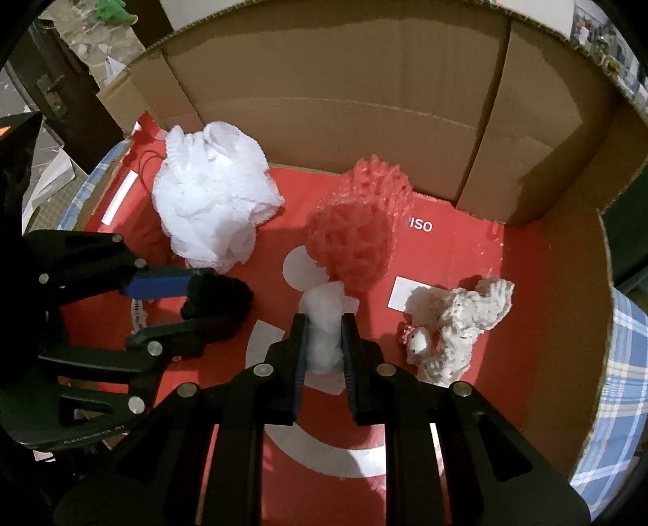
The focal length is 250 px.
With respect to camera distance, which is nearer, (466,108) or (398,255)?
(466,108)

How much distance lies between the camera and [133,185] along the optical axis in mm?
186

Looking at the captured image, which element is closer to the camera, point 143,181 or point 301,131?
point 301,131

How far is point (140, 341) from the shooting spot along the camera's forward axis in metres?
0.084

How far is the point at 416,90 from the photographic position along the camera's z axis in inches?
3.82

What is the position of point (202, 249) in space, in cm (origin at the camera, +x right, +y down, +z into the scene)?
(-7.5, -0.5, 14.4)

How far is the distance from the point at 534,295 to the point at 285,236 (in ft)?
0.556

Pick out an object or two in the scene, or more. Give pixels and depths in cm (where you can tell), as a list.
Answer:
- cream knitted toy [458, 324]: 9.4 cm
- red mesh puff [359, 231]
- blue plaid cloth [624, 384]
- box walls [344, 81]: 10.9 cm
- white mesh puff [211, 198]

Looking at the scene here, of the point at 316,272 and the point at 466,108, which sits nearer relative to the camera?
the point at 466,108

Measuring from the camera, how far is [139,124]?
16.2 cm

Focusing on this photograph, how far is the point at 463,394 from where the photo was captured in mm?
60

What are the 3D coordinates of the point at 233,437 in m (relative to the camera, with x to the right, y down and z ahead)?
(-0.022, 0.045, 0.048)

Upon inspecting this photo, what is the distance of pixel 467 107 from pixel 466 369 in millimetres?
125

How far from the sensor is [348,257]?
0.108 m

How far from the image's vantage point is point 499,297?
10.3 centimetres

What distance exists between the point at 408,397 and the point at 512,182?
0.134m

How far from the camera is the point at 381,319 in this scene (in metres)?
0.142

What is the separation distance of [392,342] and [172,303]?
158 millimetres
